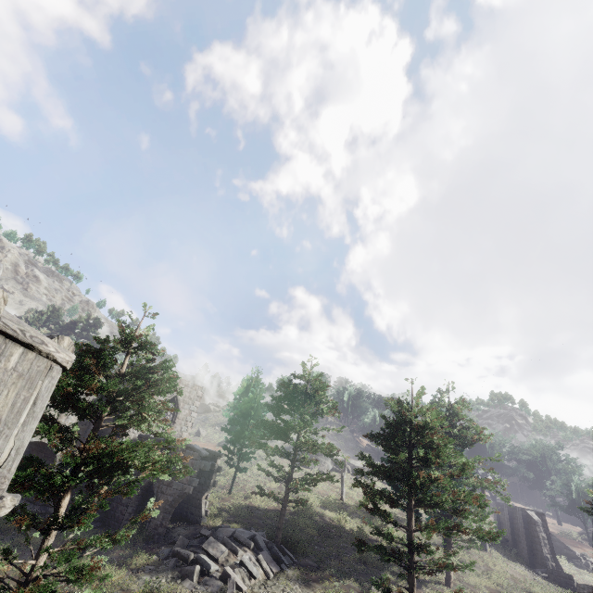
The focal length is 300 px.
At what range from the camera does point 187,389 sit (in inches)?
977

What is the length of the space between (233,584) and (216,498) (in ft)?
42.8

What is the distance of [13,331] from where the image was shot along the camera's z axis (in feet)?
18.6

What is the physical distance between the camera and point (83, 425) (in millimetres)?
20031

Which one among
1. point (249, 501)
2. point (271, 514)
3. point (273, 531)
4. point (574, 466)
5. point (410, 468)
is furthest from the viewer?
point (574, 466)

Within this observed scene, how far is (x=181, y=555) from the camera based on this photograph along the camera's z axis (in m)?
14.6

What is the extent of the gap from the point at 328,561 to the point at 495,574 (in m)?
12.8

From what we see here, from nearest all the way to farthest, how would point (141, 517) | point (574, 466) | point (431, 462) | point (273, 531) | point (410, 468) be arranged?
point (141, 517) → point (431, 462) → point (410, 468) → point (273, 531) → point (574, 466)

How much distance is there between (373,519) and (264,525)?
40.1ft

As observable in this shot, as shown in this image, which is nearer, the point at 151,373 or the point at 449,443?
the point at 151,373

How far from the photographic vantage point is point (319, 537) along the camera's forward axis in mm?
20125

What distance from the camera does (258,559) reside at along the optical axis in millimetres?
14812

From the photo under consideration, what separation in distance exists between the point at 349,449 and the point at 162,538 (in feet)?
192

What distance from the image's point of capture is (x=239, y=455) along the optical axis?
25.9 meters

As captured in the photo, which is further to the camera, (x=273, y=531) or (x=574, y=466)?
(x=574, y=466)

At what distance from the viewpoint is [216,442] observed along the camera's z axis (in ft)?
174

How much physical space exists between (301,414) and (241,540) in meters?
7.34

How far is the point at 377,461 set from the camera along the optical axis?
67.9 metres

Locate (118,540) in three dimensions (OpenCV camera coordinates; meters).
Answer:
(-5.17, 7.08, 8.59)

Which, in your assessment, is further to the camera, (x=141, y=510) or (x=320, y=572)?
(x=141, y=510)

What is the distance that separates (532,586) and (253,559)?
817 inches

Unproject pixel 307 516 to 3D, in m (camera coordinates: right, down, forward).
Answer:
(0.87, 17.88, 24.09)

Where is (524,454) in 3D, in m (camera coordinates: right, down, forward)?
(43.45, 30.05, 56.41)
